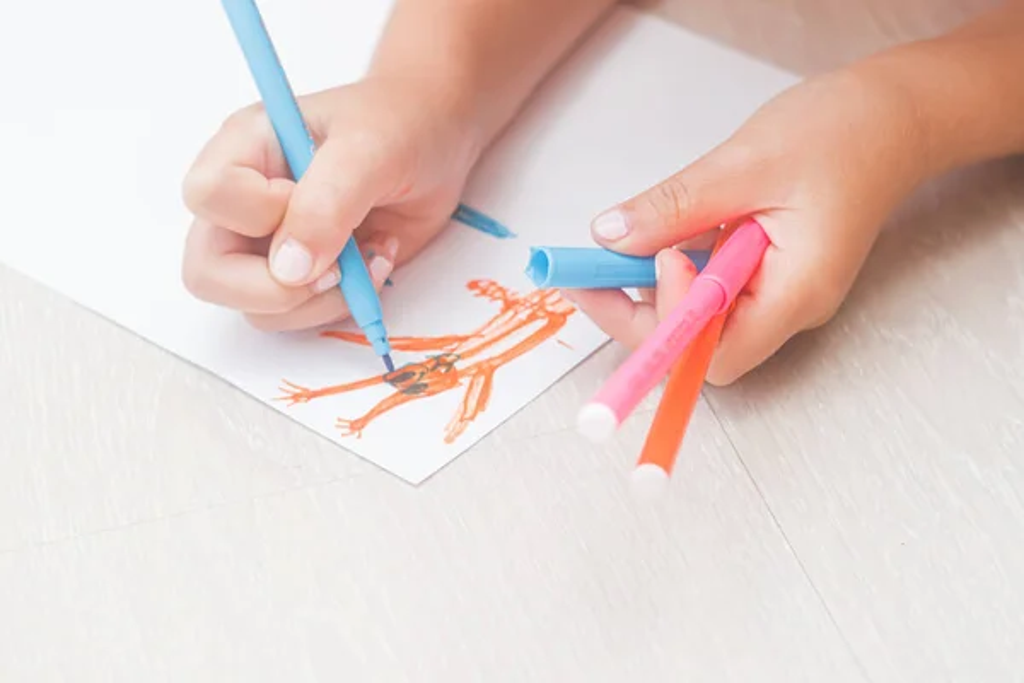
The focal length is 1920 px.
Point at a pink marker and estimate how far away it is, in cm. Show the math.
Location: (676, 332)
Edge pixels: (586, 436), (763, 229)
Apparent size = √((763 − 586)² + (436 − 229)²) = 272 px
Physical size ≈ 6.9 cm
Depth = focal length × physical size ÷ apparent size = 1920 × 6.9 ÷ 272 = 48.7 cm
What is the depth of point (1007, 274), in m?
0.615
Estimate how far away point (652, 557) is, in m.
0.533
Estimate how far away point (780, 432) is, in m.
0.567
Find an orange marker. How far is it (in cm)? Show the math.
Location: (678, 408)
Edge pixels: (644, 494), (729, 231)
Apparent size = √((729 − 644)² + (494 − 231)²) = 276 px
Physical size ≈ 6.9 cm
Depth = focal length × physical size ÷ apparent size = 1920 × 6.9 ÷ 276 = 48.0 cm
